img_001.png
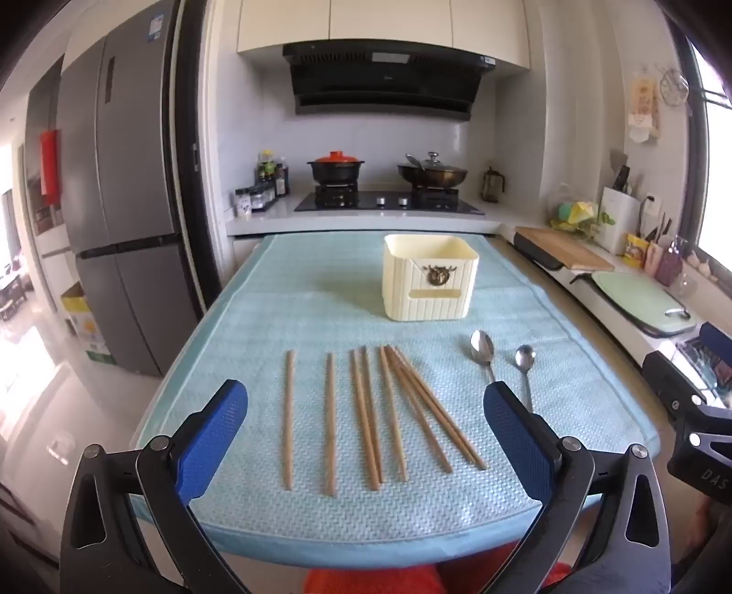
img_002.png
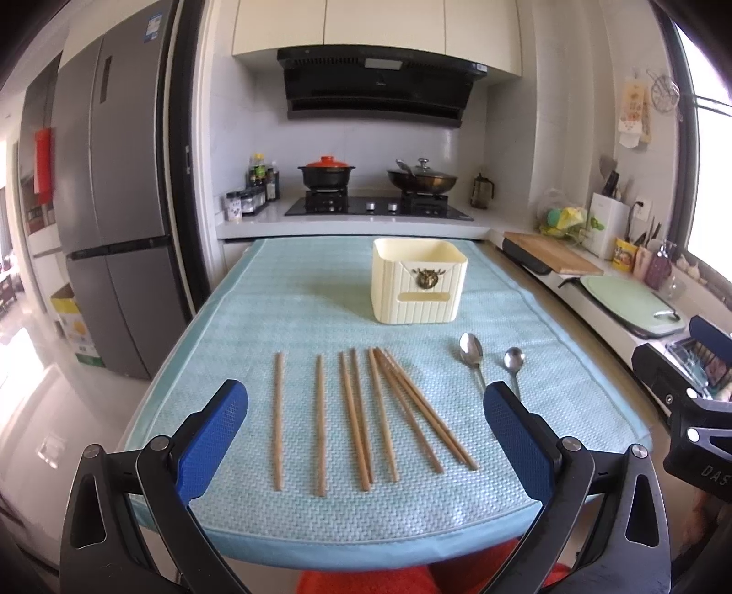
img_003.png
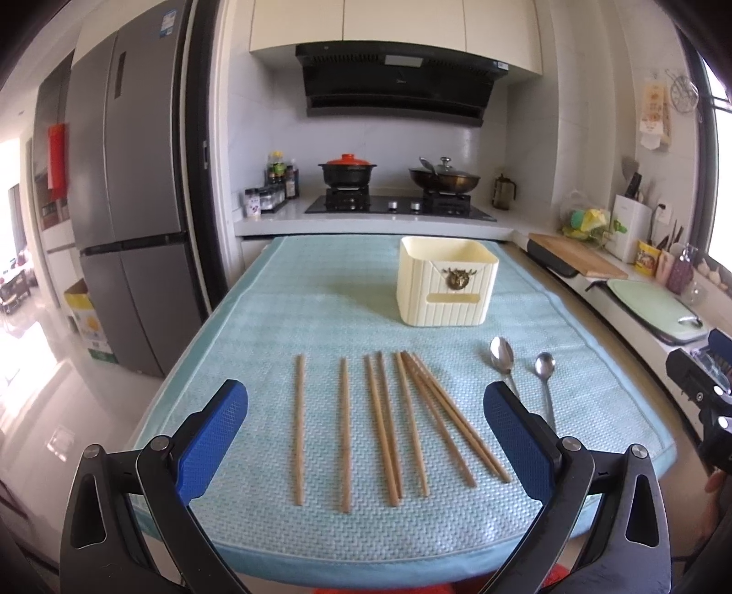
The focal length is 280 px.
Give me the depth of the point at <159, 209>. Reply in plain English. 80.5 centimeters.
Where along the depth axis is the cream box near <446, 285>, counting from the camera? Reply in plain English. 44.4 centimeters, roughly.
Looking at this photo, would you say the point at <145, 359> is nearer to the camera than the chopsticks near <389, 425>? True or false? false
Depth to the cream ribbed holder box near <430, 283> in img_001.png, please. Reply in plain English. 46.9 centimeters, roughly.
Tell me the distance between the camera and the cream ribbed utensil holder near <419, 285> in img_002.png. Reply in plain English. The cream ribbed utensil holder near <419, 285> in img_002.png sits about 47.6 centimeters away.
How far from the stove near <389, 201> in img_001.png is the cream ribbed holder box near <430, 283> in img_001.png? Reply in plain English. Roughly 76.4 centimeters.
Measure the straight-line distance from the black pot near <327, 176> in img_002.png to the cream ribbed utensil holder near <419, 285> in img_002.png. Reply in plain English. My estimate is 81.5 centimeters.
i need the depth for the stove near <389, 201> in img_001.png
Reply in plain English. The depth is 112.6 centimeters.
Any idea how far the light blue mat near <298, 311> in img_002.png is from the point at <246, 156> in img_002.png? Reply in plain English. About 103.2 centimeters.
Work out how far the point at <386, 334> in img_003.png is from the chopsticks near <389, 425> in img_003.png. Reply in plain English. They're about 18.6 centimeters apart.
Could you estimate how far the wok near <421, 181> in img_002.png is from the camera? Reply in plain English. It's roughly 105.5 centimeters from the lens.
